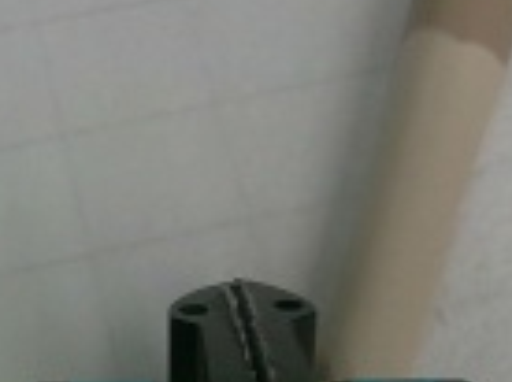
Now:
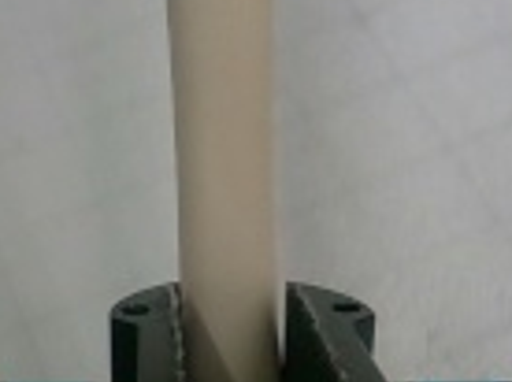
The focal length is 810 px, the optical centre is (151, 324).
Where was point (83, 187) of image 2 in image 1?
out of view
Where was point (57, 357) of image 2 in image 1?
[104, 189]
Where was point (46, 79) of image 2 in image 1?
out of view
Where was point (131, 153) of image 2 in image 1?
out of view
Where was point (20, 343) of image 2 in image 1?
[59, 162]
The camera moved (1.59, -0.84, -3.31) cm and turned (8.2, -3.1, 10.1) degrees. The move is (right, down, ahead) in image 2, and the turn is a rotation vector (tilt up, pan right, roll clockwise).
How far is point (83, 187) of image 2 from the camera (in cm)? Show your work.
Match in image 1: out of view, so can't triangulate
Depth by eye ~ 17.1 cm
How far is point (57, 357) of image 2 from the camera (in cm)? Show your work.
Match in image 1: (104, 189)
Lens distortion: small
Corrected for the turn = (104, 189) rotated by (-8.2, 3.1, -10.1) degrees = (136, 312)
Parallax in x = 136 - 57 = 79 px
Pixels from centre = 136 - 151 = -15 px
Depth = (focal length * move right - pixels from centre * move ahead) / parallax = (810 * 1.59 - (-15) * (-3.31)) / 79 = (1287.9 - 49.65) / 79 = 1238.25 / 79 = 15.7 cm
